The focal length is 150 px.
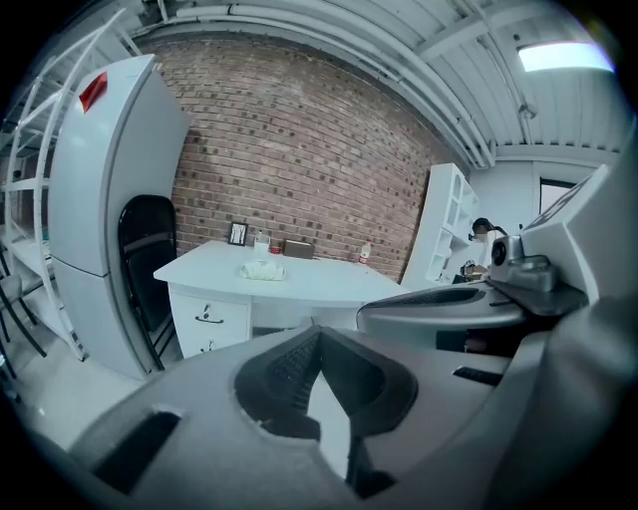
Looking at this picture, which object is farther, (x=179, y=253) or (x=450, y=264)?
(x=450, y=264)

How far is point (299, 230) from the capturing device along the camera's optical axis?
3.499 ft

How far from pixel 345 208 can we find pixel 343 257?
1.307 feet

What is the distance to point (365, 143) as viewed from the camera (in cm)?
104.2

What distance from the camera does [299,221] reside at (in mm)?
1049

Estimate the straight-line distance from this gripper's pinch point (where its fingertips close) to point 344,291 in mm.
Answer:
559

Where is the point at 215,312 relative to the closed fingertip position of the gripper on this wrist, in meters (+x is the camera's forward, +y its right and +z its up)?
(0.369, -0.395, -0.169)

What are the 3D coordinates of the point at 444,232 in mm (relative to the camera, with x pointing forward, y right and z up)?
(1214, 1221, 202)

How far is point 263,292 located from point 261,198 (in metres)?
0.691

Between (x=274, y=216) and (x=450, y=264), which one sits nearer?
(x=274, y=216)

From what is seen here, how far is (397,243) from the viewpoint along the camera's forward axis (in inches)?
55.60

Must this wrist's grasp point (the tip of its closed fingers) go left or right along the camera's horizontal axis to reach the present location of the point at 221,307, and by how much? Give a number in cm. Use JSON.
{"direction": "left", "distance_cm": 36.7}

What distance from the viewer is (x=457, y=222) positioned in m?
1.239

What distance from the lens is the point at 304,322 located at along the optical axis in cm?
119.3

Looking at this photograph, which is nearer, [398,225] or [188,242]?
[188,242]

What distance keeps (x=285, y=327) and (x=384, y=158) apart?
167.0 cm

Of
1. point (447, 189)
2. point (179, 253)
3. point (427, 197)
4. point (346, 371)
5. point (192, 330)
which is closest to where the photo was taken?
point (346, 371)

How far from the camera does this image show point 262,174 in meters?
0.884

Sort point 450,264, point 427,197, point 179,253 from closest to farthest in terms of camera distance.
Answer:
point 179,253
point 427,197
point 450,264

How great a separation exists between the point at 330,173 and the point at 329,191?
134 mm

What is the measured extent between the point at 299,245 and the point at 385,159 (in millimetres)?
1062

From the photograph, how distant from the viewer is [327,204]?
1079 millimetres

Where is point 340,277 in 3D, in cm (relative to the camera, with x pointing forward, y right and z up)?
(81.6, 11.8, -13.4)

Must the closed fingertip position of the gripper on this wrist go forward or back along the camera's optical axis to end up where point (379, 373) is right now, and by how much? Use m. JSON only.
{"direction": "back", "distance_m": 0.060}

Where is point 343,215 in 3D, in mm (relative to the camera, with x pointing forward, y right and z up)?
(1144, 191, 294)

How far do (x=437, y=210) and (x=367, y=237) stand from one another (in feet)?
2.555

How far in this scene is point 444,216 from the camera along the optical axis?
45.09 inches
